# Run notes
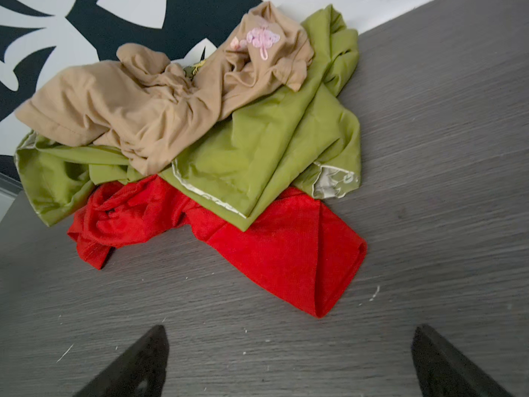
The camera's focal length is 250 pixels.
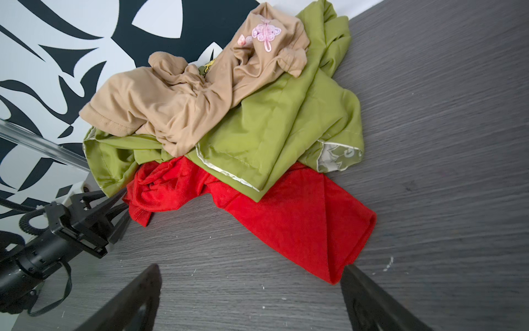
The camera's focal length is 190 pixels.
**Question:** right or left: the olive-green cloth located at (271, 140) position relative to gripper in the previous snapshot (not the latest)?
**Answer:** Left

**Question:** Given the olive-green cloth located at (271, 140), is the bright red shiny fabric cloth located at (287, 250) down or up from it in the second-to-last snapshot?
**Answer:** Down

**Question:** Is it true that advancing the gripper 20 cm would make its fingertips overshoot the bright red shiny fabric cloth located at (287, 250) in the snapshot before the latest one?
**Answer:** Yes

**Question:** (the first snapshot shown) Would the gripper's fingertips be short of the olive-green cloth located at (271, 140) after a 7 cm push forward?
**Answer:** Yes

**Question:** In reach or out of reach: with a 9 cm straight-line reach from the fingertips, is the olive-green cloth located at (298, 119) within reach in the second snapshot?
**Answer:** No

